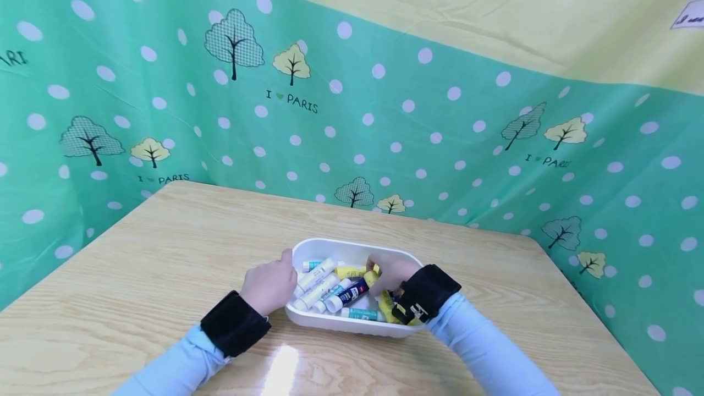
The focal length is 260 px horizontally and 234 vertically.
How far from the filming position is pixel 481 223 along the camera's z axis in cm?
71.6

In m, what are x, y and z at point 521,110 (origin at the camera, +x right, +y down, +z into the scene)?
(0.335, -0.196, 0.519)

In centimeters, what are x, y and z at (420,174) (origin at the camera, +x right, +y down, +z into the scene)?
(15.7, -6.4, 62.6)

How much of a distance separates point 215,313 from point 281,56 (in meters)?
0.502

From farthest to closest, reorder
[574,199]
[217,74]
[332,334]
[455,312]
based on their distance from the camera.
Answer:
[574,199] → [217,74] → [332,334] → [455,312]

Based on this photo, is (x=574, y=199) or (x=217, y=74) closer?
(x=217, y=74)

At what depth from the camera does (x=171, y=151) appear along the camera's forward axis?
61.7 centimetres

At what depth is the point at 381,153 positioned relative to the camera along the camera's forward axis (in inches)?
23.48

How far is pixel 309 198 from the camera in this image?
675 mm

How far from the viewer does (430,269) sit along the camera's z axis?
349mm

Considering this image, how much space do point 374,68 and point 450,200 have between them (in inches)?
15.60

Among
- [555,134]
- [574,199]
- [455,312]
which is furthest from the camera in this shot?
[574,199]

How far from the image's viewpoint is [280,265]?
38.6cm

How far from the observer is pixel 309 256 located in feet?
1.596

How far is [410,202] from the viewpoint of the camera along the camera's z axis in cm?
68.0

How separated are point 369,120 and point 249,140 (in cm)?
27.9

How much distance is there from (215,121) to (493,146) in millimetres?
623

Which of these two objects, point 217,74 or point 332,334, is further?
point 217,74

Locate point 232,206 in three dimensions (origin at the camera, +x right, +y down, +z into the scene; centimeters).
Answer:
(-29.5, 2.1, 61.3)

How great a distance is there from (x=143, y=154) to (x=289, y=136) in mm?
330

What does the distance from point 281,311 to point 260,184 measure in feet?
1.197

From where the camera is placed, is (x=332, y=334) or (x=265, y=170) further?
(x=265, y=170)

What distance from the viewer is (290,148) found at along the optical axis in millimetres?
599
